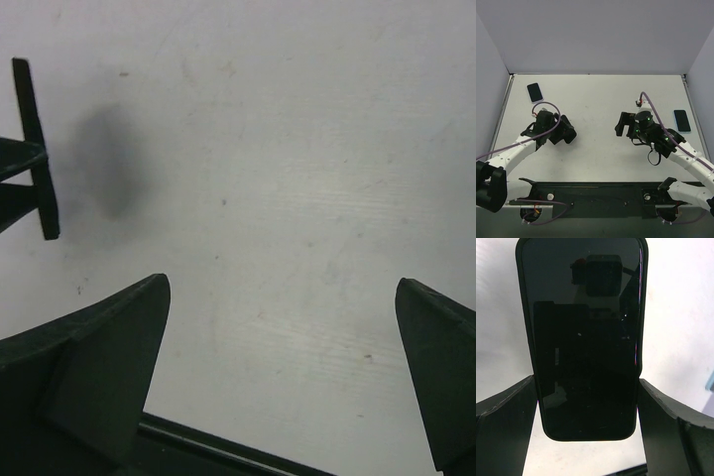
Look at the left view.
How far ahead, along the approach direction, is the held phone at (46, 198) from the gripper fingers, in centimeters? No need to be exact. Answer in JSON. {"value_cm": 14}
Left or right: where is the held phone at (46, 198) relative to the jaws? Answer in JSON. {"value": "left"}
